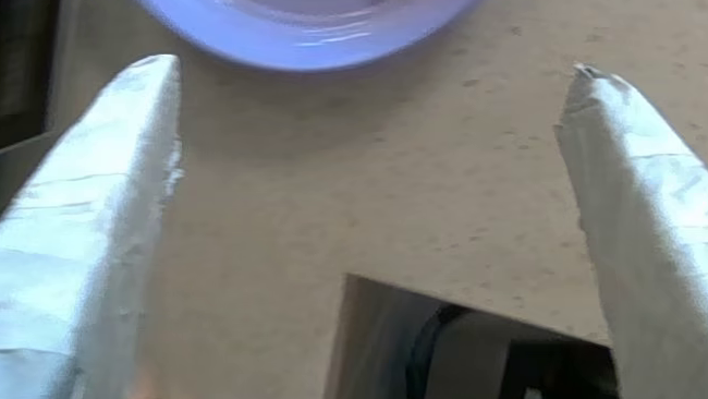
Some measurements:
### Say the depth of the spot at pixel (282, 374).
About 35.4 cm.

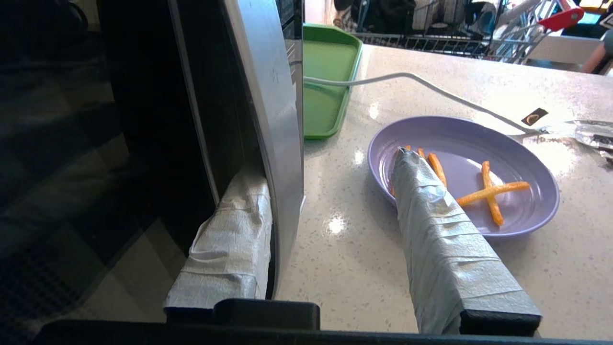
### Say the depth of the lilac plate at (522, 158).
About 35.2 cm.

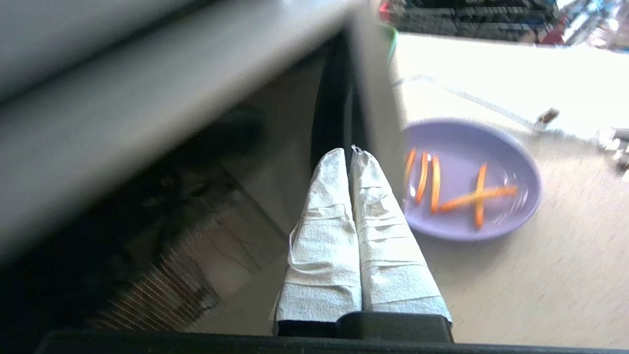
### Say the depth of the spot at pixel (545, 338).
About 27.7 cm.

